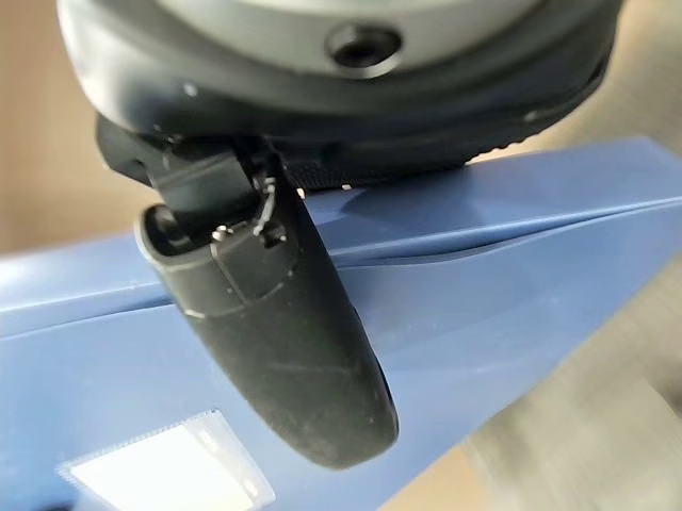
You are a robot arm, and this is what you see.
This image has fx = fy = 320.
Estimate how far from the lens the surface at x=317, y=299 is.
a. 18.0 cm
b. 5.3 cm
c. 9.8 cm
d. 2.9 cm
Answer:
b. 5.3 cm
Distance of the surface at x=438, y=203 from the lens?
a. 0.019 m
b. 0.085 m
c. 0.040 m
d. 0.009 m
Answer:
b. 0.085 m
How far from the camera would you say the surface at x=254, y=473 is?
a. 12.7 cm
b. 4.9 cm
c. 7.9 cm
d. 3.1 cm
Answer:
a. 12.7 cm
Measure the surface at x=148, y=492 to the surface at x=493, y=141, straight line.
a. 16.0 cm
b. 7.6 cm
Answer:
a. 16.0 cm
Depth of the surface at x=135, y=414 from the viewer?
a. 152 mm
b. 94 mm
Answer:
b. 94 mm
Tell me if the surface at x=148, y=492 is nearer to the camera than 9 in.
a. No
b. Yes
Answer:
b. Yes
